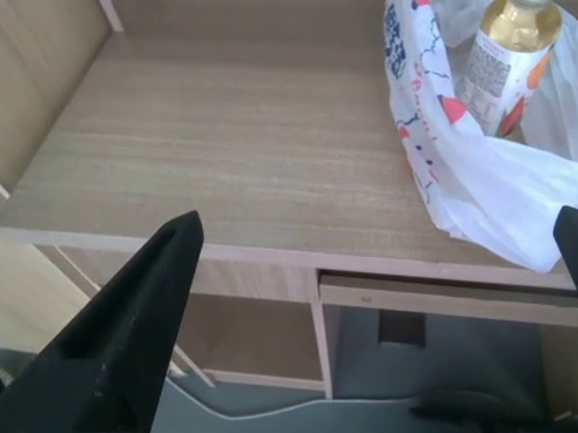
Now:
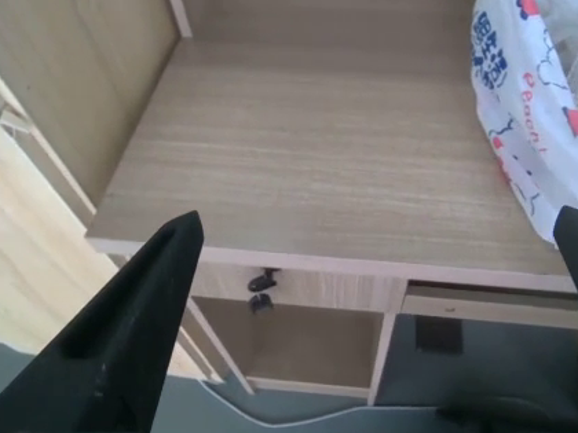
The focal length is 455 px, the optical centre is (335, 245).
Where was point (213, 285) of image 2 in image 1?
hidden
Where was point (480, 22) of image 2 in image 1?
[389, 14]
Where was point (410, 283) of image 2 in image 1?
[319, 272]
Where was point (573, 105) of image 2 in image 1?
[452, 93]
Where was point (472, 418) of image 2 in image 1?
[431, 411]
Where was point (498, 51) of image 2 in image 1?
[400, 42]
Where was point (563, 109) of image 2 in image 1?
[439, 97]
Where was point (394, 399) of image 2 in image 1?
[354, 392]
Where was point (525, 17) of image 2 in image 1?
[415, 7]
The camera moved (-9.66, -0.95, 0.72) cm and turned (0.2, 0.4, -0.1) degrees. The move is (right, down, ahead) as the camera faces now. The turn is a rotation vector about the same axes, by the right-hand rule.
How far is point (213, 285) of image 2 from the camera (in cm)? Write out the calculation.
In image 1: hidden, so can't triangulate
Depth by eye ~ 49.0 cm
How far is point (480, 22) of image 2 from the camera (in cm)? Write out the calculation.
In image 1: (389, 14)
Lens distortion: small
With the camera's turn undone = (389, 14) rotated by (-0.2, -0.4, 0.1) degrees = (386, 16)
Shift in x = 386 - 480 = -94 px
Pixels from centre = 386 - 335 = 51 px
Depth = (focal length * move right - pixels from centre * move ahead) / shift = (455 * (-9.66) - 51 * 0.72) / (-94) = (-4395.3 - 36.72) / (-94) = -4432.02 / (-94) = 47.1 cm
